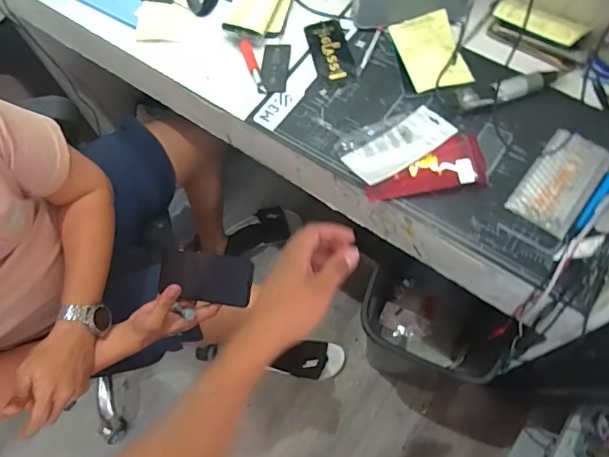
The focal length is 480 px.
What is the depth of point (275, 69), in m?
0.85
